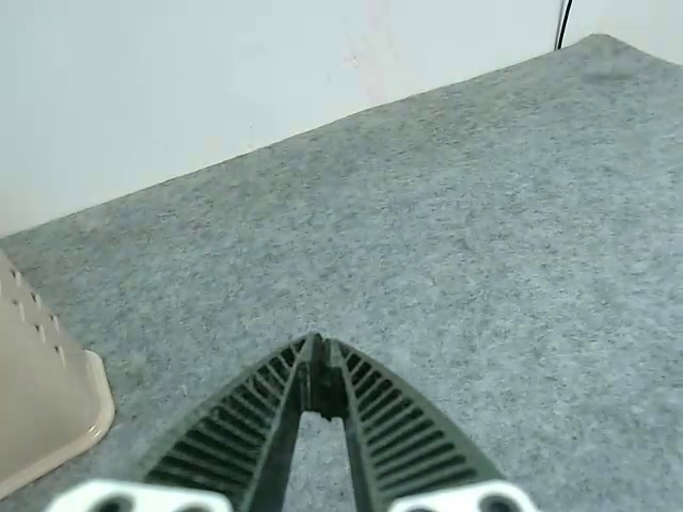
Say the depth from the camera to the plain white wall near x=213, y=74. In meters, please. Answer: 0.408
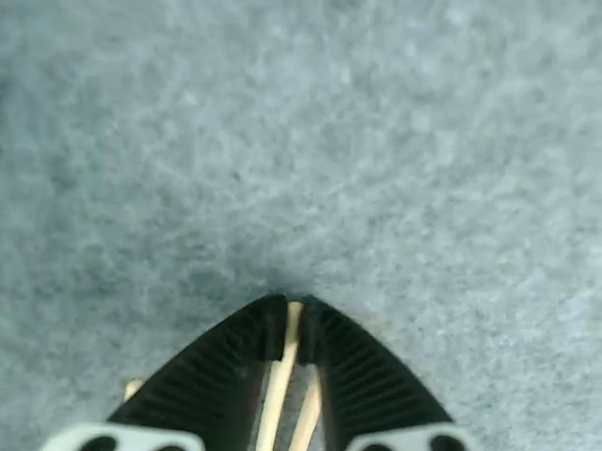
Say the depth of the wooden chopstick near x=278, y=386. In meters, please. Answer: 0.124
